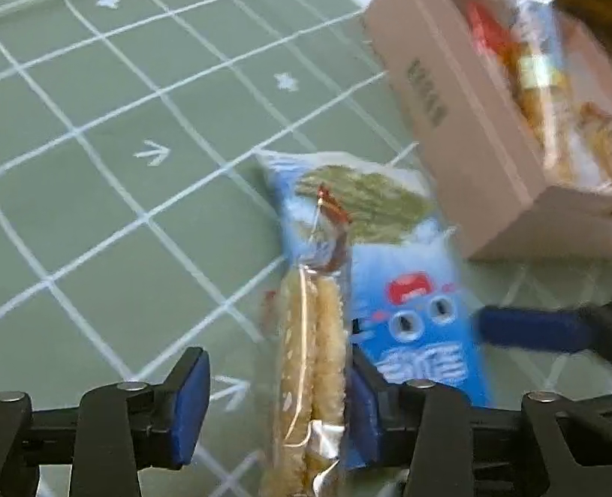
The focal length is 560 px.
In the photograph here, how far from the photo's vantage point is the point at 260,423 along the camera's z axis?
202 mm

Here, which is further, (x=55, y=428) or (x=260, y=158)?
(x=260, y=158)

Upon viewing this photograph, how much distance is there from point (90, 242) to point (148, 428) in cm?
13.2

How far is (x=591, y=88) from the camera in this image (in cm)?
41.7

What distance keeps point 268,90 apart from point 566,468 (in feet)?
0.859

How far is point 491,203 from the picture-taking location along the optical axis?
0.279 m

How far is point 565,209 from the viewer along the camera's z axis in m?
0.272

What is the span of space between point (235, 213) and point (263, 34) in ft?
0.452

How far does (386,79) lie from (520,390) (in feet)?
0.687

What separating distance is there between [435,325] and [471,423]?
0.150 meters

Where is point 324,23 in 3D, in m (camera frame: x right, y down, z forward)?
(0.013, -0.151, 0.357)

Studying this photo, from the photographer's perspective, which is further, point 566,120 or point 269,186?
point 566,120

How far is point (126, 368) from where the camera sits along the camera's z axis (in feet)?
0.622

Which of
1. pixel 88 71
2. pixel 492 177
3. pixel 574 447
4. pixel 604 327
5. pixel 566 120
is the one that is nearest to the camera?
pixel 574 447

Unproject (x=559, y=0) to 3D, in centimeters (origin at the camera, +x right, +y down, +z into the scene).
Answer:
(37.2, -35.2, 69.6)

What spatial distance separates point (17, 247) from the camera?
0.630 feet

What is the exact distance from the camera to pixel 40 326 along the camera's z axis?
18.2 centimetres

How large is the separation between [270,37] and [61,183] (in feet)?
0.557

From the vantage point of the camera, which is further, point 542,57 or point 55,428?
point 542,57

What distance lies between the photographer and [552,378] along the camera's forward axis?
28.2cm

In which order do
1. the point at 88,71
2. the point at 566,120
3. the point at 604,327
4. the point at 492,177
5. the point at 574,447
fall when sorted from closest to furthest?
the point at 574,447 < the point at 604,327 < the point at 88,71 < the point at 492,177 < the point at 566,120

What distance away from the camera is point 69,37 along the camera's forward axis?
0.256m

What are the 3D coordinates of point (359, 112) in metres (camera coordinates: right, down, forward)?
(0.032, -0.079, 0.322)
